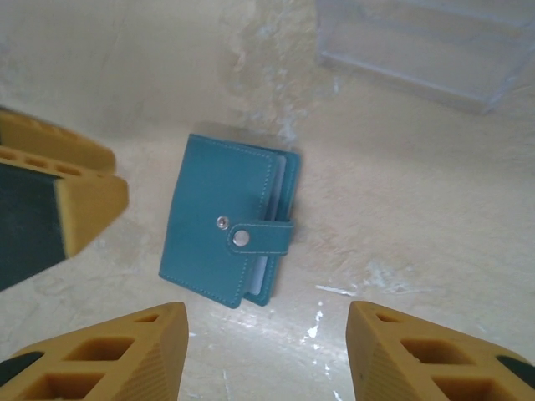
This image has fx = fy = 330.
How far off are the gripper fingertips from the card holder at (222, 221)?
5.1 inches in a straight line.
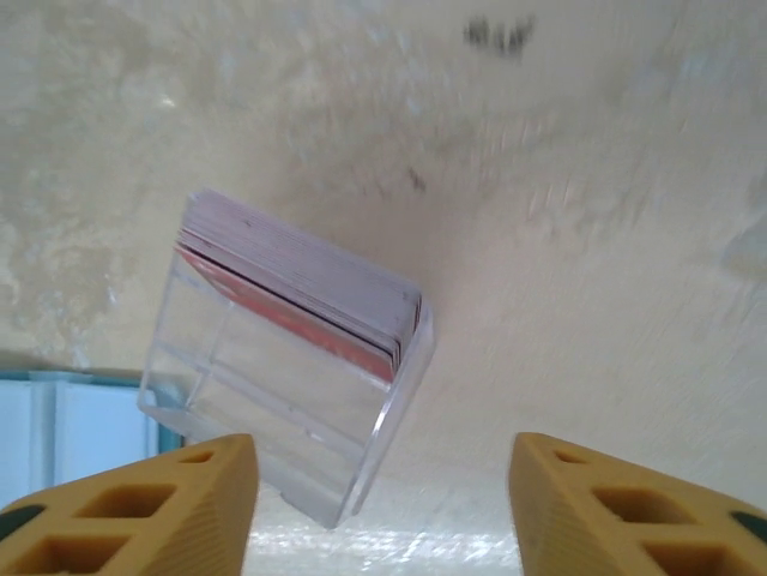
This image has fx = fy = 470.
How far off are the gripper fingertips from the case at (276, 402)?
6.2 inches in a straight line.
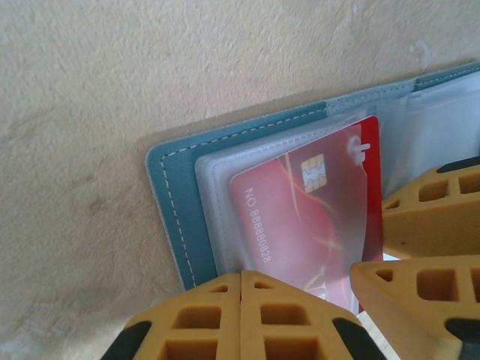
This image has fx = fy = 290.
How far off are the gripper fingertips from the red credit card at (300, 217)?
1.1 inches in a straight line.
